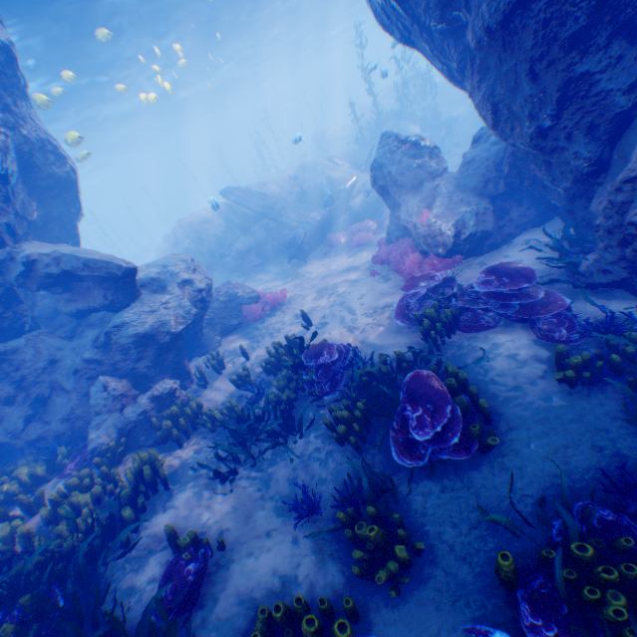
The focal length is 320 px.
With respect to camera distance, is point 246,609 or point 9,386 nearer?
point 246,609

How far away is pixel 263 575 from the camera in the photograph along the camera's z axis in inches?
175

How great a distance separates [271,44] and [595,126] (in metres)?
38.7

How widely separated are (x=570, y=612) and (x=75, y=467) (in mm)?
8817

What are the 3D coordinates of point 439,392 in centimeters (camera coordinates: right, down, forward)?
(183, 111, 483)

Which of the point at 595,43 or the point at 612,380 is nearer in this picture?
the point at 612,380

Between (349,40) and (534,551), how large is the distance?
231 ft

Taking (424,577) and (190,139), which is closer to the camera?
(424,577)

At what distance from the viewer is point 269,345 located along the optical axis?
10.2 meters

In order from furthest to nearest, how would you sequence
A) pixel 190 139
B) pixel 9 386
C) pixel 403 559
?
pixel 190 139 > pixel 9 386 > pixel 403 559

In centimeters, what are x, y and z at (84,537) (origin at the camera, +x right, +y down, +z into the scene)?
(-389, 364, 532)

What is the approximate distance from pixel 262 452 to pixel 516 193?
9.51 meters

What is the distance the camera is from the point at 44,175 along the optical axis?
981cm

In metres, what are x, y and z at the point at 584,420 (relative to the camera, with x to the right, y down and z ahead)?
(3.79, 1.45, 4.54)

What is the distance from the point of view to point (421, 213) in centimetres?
942

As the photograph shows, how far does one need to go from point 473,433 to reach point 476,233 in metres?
5.72

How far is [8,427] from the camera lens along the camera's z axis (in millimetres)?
8178

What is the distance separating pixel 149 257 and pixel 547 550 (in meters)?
45.6

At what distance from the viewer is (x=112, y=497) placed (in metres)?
5.72

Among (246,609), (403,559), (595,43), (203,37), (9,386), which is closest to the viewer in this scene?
(403,559)

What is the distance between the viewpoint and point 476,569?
148 inches

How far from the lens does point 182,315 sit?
9.04 metres

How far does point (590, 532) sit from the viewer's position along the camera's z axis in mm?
3402
